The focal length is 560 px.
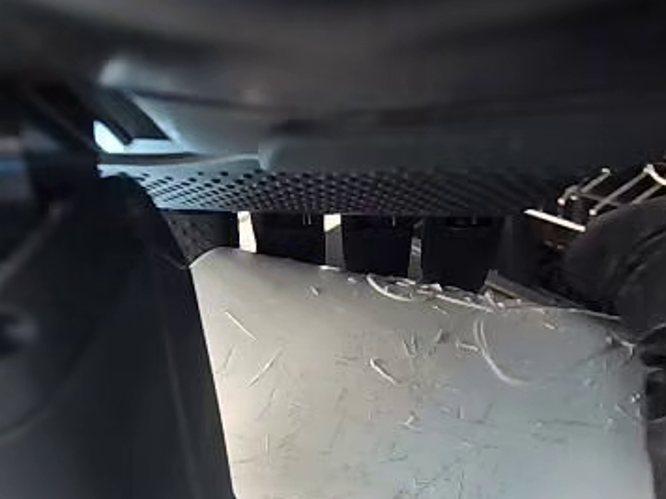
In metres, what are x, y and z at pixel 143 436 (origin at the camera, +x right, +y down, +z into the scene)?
(-0.019, 0.019, 0.056)

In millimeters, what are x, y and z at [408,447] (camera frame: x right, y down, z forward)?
(11, 29, 80)

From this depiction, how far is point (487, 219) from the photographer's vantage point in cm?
9.0

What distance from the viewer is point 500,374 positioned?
8.2 cm

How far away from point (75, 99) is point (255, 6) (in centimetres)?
2.0

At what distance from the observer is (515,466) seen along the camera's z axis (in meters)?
0.078

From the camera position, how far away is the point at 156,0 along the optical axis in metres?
0.047

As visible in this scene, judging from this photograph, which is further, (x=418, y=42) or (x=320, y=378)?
(x=320, y=378)

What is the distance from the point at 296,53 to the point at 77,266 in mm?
27

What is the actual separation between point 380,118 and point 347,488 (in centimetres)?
5.2

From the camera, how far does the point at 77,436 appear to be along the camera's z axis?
0.166 feet

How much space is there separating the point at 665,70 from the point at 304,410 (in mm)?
62

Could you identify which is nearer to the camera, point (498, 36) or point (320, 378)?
point (498, 36)

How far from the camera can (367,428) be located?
0.268 ft

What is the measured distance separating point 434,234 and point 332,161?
0.034 metres

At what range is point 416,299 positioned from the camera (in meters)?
0.089

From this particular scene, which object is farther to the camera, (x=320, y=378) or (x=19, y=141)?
(x=320, y=378)

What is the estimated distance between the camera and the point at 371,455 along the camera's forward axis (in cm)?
8.0

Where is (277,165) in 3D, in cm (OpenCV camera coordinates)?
(-0.6, -0.9, 6.5)

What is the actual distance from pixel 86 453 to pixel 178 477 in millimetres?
12

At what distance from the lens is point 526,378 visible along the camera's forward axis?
82 millimetres
